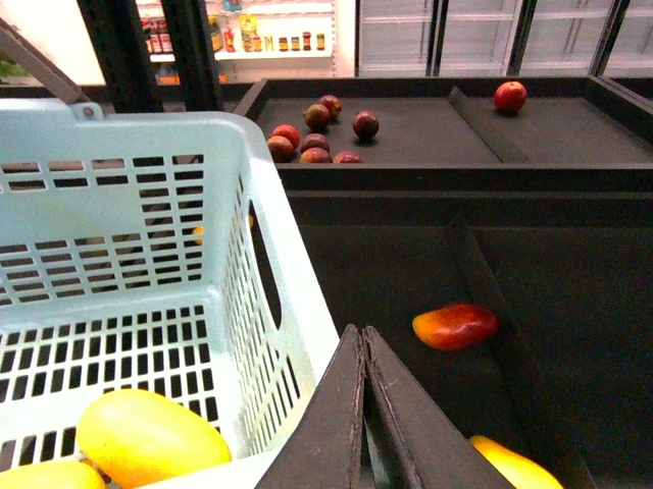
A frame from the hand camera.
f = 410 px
Length of the straight line joining the spot at pixel (229, 404) and the spot at pixel (480, 241)? [cm] Answer in a sentence. The distance is about 61.1 centimeters.
Order the spot at pixel (229, 404) and the spot at pixel (425, 415) by distance to the camera: which is closest? Answer in a sentence. The spot at pixel (425, 415) is nearer the lens.
Camera-to-spot at pixel (455, 447) range? [cm] Answer in a sentence. I'd estimate 6.3 centimeters.
distance camera the spot at pixel (542, 317)
[cm] Answer in a sentence. I'd say 62.6 centimeters.
How far from the camera would you say the spot at pixel (480, 241) is? [cm] Answer in a sentence. The depth is 79.6 centimeters.
